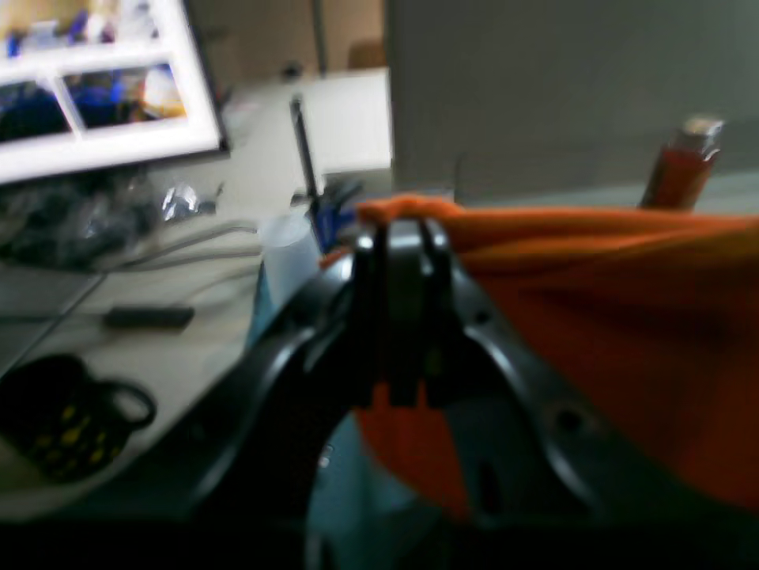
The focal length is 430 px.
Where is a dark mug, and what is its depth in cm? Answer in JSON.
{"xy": [63, 415], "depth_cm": 36.7}
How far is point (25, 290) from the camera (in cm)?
63.2
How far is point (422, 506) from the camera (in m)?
0.375
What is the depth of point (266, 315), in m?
0.565
